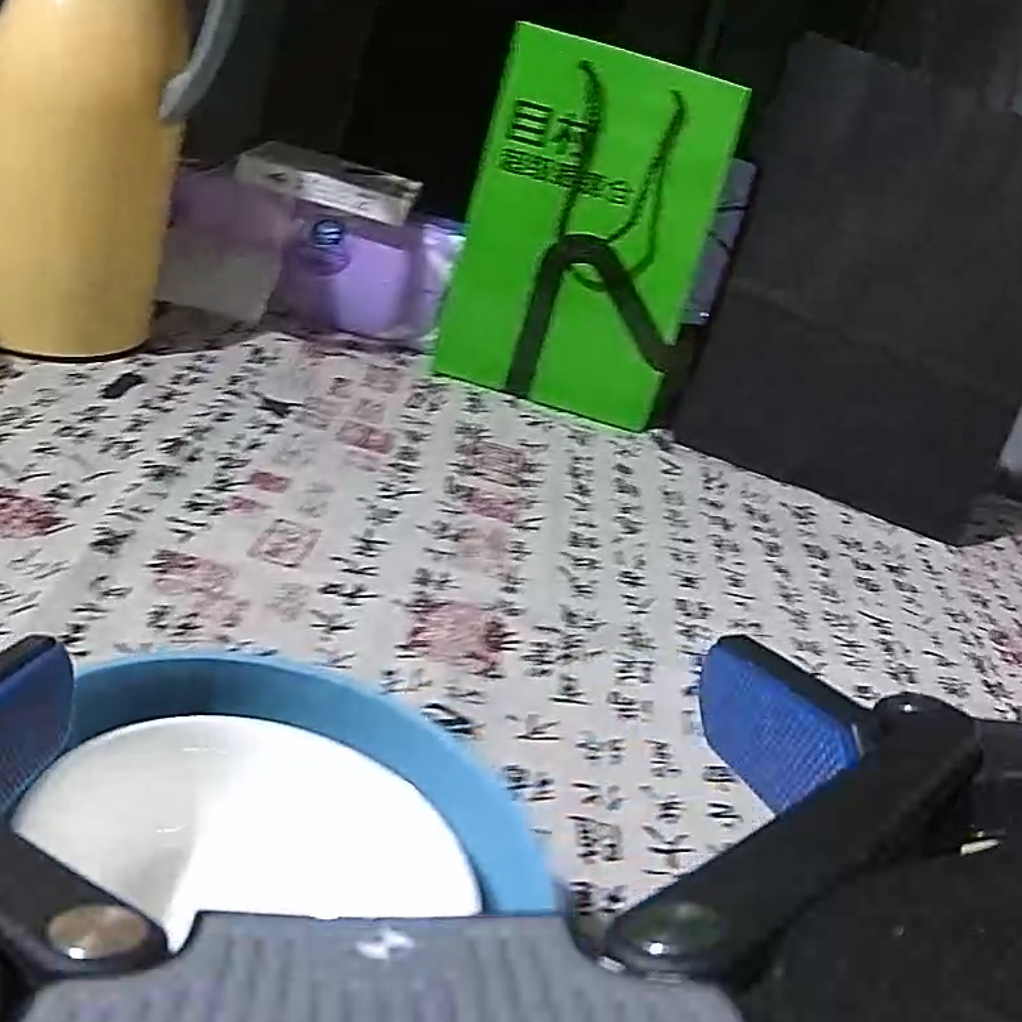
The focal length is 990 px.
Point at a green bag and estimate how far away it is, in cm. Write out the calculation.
Pixel: (593, 225)
Opposite edges: (469, 198), (701, 259)
Apparent size = sqrt((701 - 469)^2 + (259 - 198)^2) = 240 px
True size: about 17.9 cm
Depth = focal length * true size / apparent size = 990 * 17.9 / 240 = 73.8 cm
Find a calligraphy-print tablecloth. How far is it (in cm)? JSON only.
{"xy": [341, 502], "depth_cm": 53.9}
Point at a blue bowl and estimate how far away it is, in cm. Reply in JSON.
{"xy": [494, 797], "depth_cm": 25.4}
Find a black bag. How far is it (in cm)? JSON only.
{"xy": [883, 344], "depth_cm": 67.6}
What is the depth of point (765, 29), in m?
2.98
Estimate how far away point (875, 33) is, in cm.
286.2
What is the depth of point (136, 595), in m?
0.41
